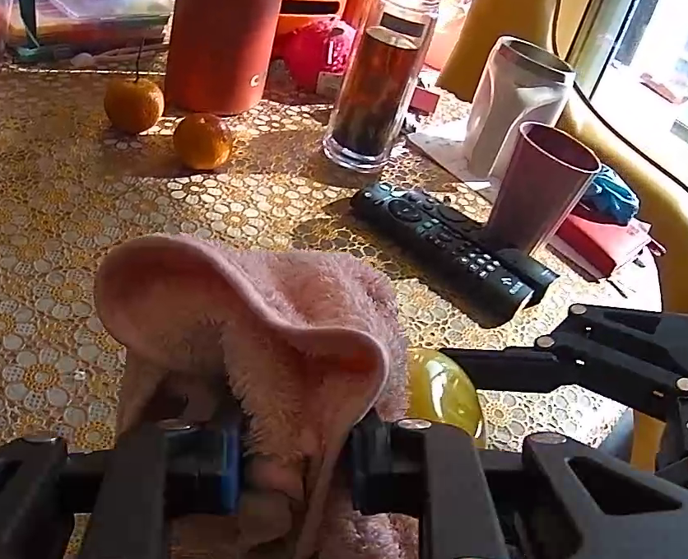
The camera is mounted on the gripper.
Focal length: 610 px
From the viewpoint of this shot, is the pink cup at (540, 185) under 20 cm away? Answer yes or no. No.
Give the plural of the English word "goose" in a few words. Geese
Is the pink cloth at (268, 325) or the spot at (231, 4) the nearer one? The pink cloth.
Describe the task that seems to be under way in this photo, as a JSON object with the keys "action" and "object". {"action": "gripping and handling", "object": "fluffy cloth"}
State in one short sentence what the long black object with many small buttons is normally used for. It is normally used to control a television or similar device from a distance.
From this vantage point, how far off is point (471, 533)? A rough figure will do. 7 cm.
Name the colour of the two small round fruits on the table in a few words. Orange
